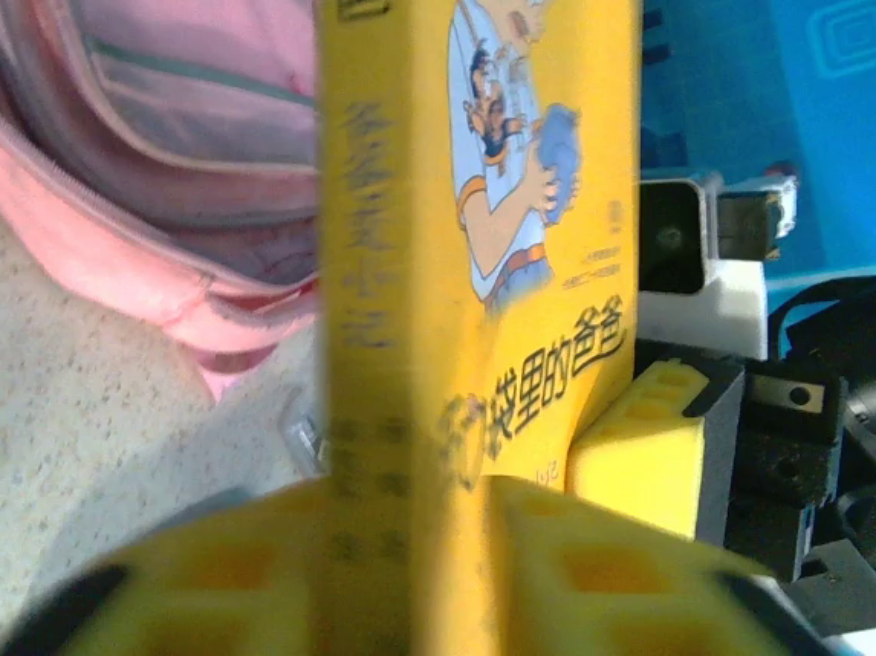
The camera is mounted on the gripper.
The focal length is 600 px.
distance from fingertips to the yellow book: 3 in.
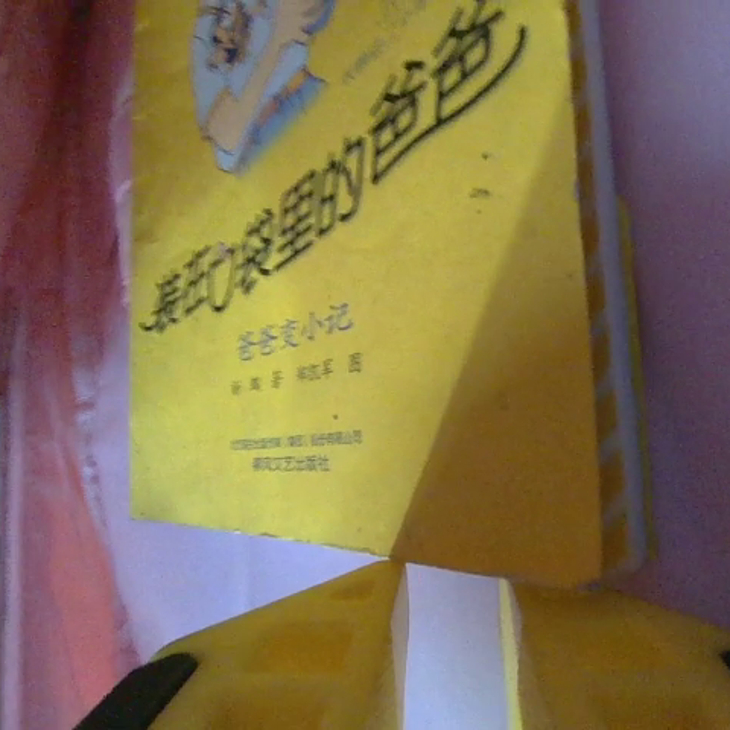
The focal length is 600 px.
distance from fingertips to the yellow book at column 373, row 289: 2 in.
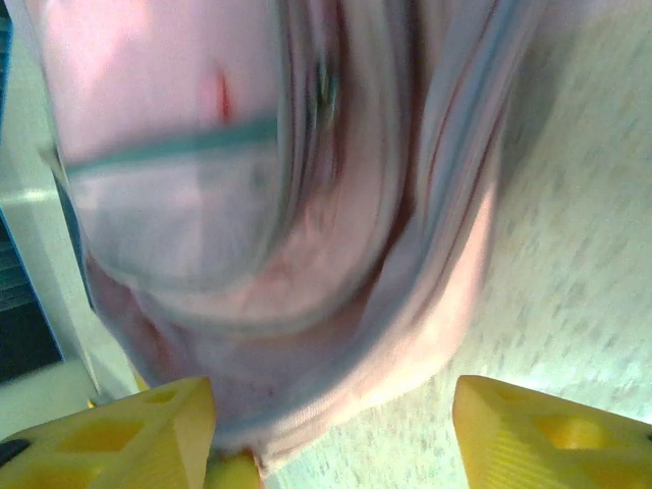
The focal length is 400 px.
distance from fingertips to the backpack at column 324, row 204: 3 in.
